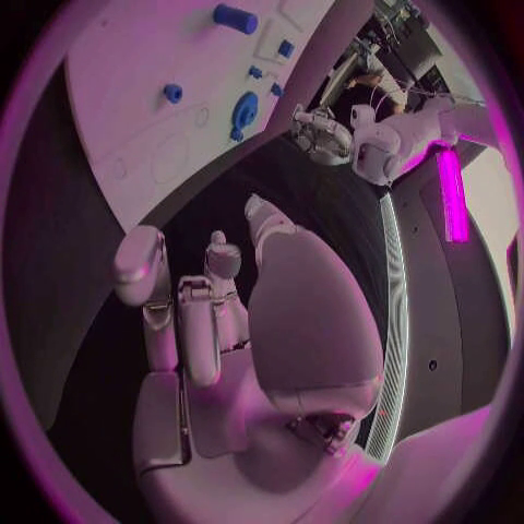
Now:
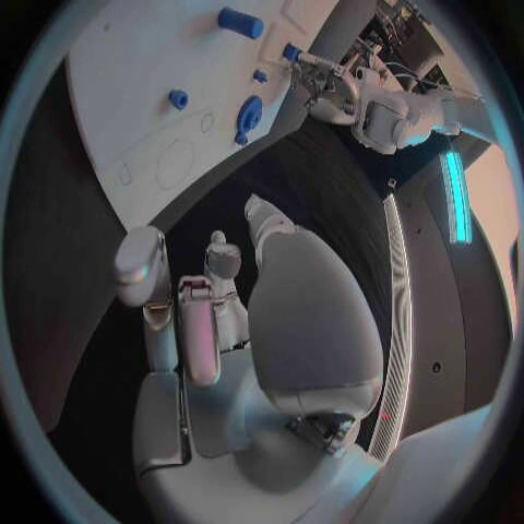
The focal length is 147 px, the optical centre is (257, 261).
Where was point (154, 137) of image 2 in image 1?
[149, 131]
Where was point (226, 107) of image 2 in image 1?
[222, 103]
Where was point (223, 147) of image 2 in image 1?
[218, 143]
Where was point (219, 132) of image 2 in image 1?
[215, 128]
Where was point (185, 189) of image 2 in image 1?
[180, 184]
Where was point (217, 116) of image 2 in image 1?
[213, 111]
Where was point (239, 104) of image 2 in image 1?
[235, 99]
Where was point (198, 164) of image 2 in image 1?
[193, 159]
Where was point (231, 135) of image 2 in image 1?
[227, 131]
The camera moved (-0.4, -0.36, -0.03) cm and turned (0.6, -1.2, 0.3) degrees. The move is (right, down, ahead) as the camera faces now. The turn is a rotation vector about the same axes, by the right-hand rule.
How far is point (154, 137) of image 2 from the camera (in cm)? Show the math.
Match in image 1: (149, 131)
Lens distortion: too large to triangulate
Depth ≈ 10.7 cm
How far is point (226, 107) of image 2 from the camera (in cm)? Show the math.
Match in image 1: (222, 103)
Lens distortion: too large to triangulate
Depth ≈ 16.7 cm
